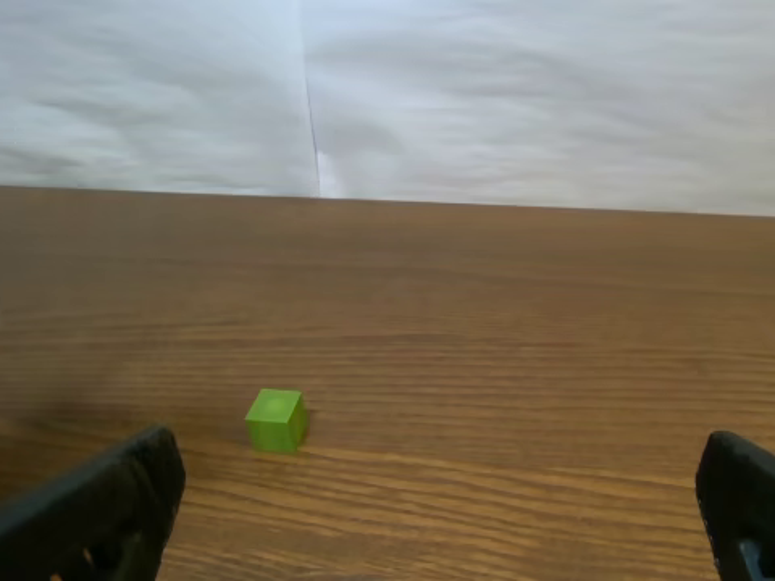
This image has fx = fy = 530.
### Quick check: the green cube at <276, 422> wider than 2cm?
yes

